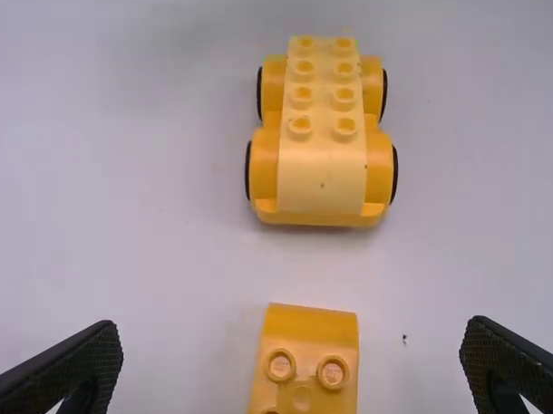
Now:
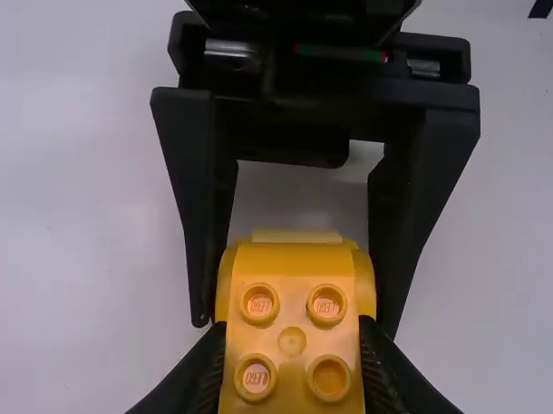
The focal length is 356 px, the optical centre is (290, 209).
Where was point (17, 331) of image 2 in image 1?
[123, 151]
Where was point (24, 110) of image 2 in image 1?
[91, 9]
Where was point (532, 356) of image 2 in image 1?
[538, 150]
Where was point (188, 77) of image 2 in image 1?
moved
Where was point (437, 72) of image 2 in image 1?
out of view
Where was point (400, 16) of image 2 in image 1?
moved
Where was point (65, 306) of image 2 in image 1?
[158, 134]
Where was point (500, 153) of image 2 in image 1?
[507, 20]
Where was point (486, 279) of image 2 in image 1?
[498, 104]
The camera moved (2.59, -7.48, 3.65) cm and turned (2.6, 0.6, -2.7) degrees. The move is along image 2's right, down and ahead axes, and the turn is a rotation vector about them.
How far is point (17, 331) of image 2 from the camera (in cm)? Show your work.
In image 1: (123, 151)
Lens distortion: small
With the camera's turn undone = (123, 151) rotated by (-2.6, -0.6, 2.7) degrees = (122, 159)
Parallax in y = 159 - 331 = -172 px
Pixels from centre = 159 - 209 = -50 px
Depth = (focal length * move down - pixels from centre * move ahead) / parallax = (356 * (-7.48) - (-50) * 3.65) / (-172) = (-2662.88 - (-182.5)) / (-172) = -2480.38 / (-172) = 14.4 cm
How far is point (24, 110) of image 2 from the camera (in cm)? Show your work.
In image 1: (91, 9)
Lens distortion: small
With the camera's turn undone = (91, 9) rotated by (-2.6, -0.6, 2.7) degrees = (100, 20)
Parallax in y = 20 - 110 = -90 px
Pixels from centre = 20 - 209 = -189 px
Depth = (focal length * move down - pixels from centre * move ahead) / parallax = (356 * (-7.48) - (-189) * 3.65) / (-90) = (-2662.88 - (-689.85)) / (-90) = -1973.03 / (-90) = 21.9 cm
